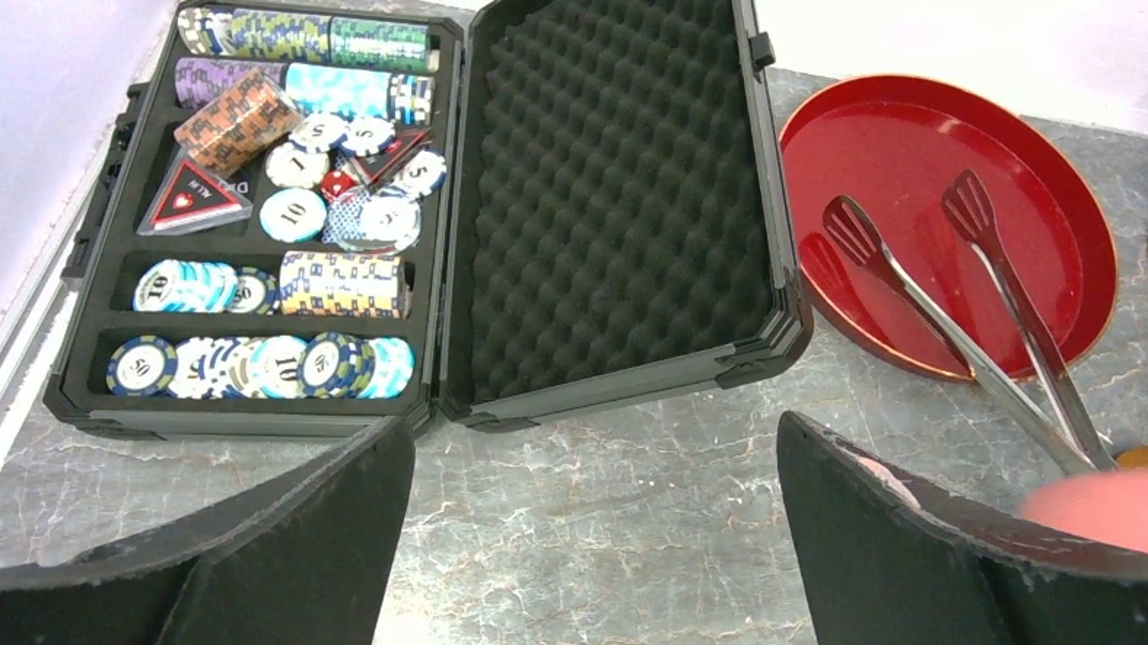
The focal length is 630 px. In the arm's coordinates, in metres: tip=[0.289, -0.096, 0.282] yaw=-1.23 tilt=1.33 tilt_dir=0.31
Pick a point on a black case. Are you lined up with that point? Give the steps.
Black case: pixel (601, 259)
Going straight down, the gripper lands at: (534, 568)
Error right in the image ≈ 0.027 m
Error up in the image ≈ 0.160 m
Image right, in the arm's axes = (cos(yaw), sin(yaw)) = (cos(-1.23), sin(-1.23)) = (0.334, -0.942)
Image up, in the arm's axes = (-sin(yaw), cos(yaw)) = (0.942, 0.334)
Move = error right · image right + error up · image up = 0.027 · (0.334, -0.942) + 0.160 · (0.942, 0.334) = (0.160, 0.028) m
New position = tip + move = (0.289, -0.096) + (0.160, 0.028) = (0.449, -0.068) m
Distance to move = √(0.160² + 0.028²) = 0.162 m
Lined up (within 0.02 m)? 0.162 ≥ 0.02, so no
